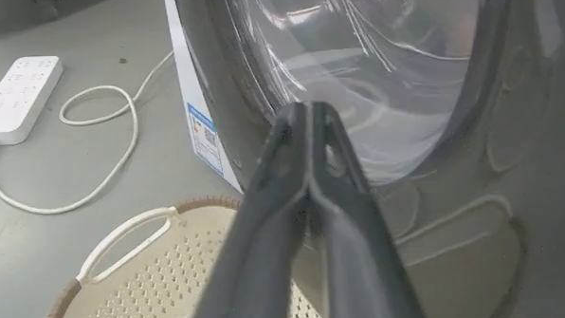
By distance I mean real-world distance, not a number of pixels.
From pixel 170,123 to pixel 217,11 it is 47.2 cm.
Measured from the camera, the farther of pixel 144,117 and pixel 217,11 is pixel 144,117.
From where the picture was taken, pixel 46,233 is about 71.0 cm away.
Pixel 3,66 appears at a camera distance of 102.5 cm.
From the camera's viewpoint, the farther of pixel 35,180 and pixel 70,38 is pixel 70,38.
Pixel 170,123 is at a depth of 87.4 cm.
